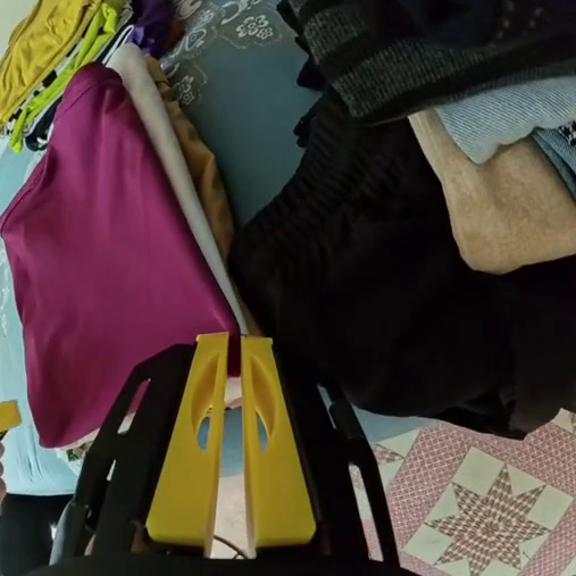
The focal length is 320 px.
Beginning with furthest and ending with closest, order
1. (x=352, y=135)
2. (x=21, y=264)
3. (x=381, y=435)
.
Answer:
(x=21, y=264) > (x=381, y=435) > (x=352, y=135)

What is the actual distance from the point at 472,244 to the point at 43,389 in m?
0.410

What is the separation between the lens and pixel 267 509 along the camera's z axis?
2.26 inches

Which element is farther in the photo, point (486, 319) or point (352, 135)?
point (352, 135)

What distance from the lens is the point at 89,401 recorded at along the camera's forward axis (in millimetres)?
278

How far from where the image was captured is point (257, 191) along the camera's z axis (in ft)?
0.974

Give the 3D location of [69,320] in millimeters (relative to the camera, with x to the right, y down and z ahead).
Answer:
(-243, 29, 300)

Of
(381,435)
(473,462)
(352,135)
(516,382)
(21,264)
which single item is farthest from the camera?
(473,462)

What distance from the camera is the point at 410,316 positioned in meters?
0.164

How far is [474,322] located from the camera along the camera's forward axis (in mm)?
157

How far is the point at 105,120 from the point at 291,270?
26.9 centimetres

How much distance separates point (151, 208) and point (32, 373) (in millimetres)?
244

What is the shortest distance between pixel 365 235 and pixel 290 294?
0.190ft

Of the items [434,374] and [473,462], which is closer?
[434,374]

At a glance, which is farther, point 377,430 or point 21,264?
point 21,264

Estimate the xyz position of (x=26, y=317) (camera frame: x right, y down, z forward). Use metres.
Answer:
(-0.327, 0.025, 0.312)

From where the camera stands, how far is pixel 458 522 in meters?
0.642

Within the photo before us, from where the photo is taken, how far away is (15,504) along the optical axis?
1.880 feet

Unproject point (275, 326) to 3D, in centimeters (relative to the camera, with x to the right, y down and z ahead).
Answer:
(-0.8, 2.5, 21.0)

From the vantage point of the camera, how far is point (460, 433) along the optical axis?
0.691 meters

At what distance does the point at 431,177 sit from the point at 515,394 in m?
0.133

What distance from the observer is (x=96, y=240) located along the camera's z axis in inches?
11.77

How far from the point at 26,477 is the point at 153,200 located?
74.5cm
